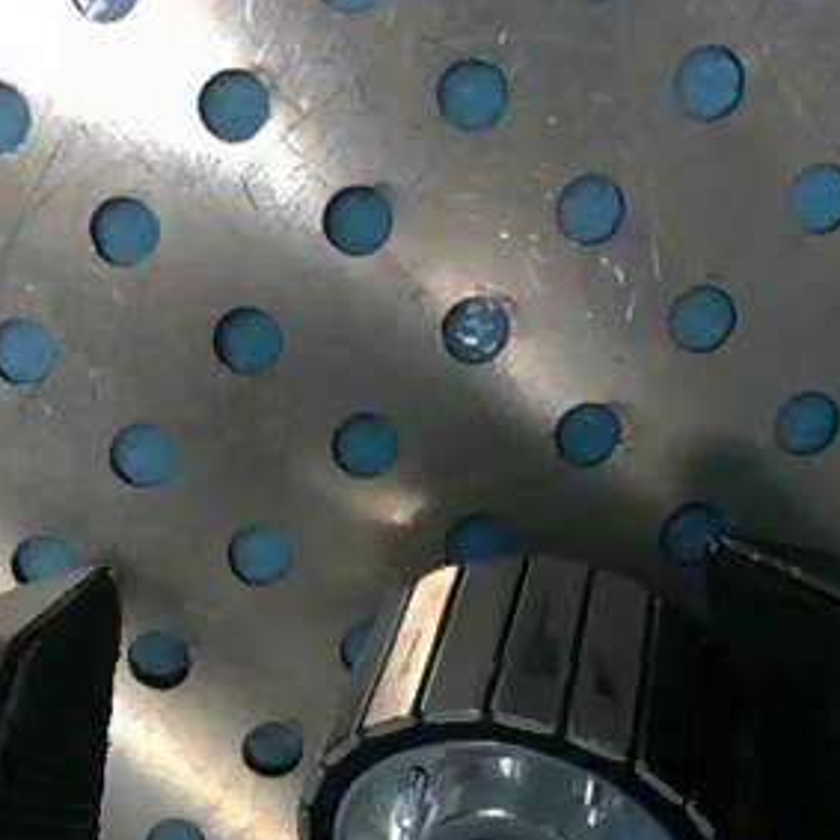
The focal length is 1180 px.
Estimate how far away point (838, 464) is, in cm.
11.5
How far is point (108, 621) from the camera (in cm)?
11.2
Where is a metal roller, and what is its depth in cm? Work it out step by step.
Pixel: (517, 796)
Opposite edges: (302, 796), (730, 780)
Apparent size = √((730 − 302)² + (796 − 780)²) = 428 px
True size ≈ 3.6 cm
Distance = focal length × true size ÷ apparent size = 1180 × 3.6 ÷ 428 = 9.9 cm
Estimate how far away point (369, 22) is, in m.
0.106
